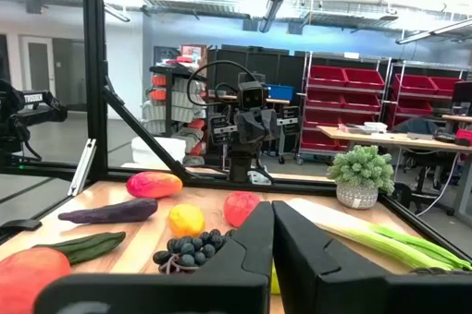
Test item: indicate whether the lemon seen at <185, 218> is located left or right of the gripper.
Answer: I'd say left.
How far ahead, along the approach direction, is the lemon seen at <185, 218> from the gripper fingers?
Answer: Close to 323 millimeters.
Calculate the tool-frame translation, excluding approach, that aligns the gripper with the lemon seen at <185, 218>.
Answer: It's 100 millimeters to the left and 200 millimeters down in the gripper's frame.
